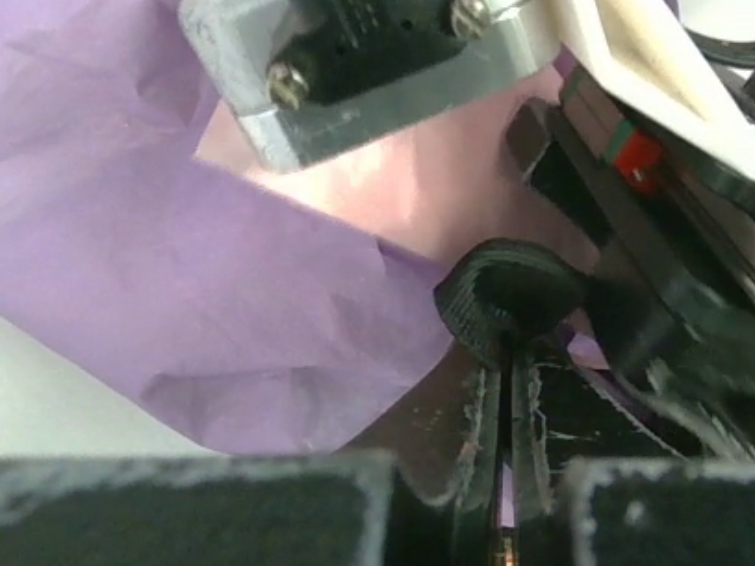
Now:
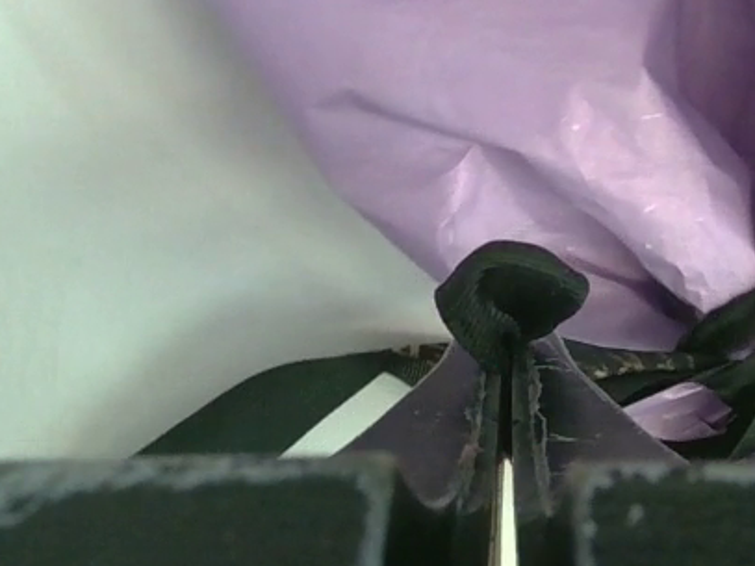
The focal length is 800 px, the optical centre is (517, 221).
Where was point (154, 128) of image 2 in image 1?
[23, 429]
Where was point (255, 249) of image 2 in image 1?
hidden
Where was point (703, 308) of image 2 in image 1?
hidden
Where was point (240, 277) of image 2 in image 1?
hidden
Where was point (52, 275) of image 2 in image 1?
out of view
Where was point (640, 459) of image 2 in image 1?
on the gripper
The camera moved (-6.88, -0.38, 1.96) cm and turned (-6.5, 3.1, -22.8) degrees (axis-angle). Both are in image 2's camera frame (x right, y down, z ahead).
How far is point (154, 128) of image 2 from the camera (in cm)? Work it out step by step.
In image 1: (23, 429)
Lens distortion: small
With the camera's turn undone = (23, 429) rotated by (6.5, -3.1, 22.8) degrees = (-59, 123)
Parallax in x = -59 - 154 = -213 px
Pixels from centre = -59 - 517 = -576 px
Depth = (focal length * move right - pixels from centre * move ahead) / parallax = (800 * (-6.88) - (-576) * 1.96) / (-213) = (-5504 - (-1128.96)) / (-213) = -4375.04 / (-213) = 20.5 cm
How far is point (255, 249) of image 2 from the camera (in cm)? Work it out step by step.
In image 1: hidden, so can't triangulate
Depth by eye ≈ 20.1 cm
